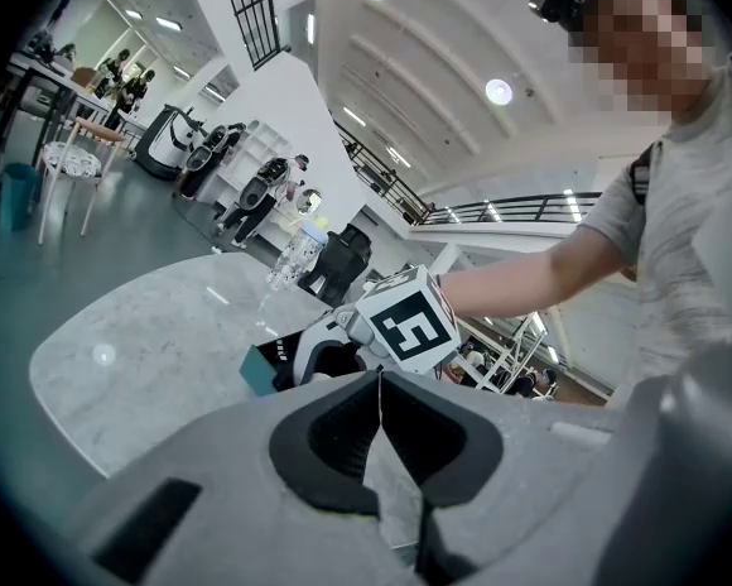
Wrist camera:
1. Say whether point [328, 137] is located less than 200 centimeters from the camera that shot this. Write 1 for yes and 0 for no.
0
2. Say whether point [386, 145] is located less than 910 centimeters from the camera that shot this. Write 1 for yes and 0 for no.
1
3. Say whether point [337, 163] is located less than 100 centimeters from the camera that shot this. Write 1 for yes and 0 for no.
0
